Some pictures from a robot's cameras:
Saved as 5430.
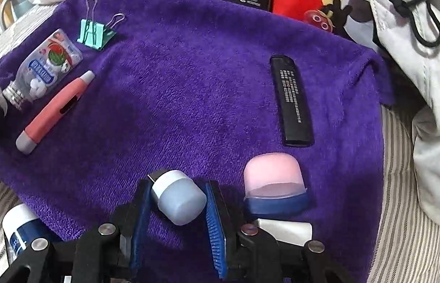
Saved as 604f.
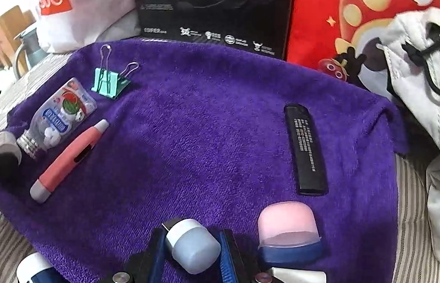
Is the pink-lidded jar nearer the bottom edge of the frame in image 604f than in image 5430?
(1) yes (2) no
1
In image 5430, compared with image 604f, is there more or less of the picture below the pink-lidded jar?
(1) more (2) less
1
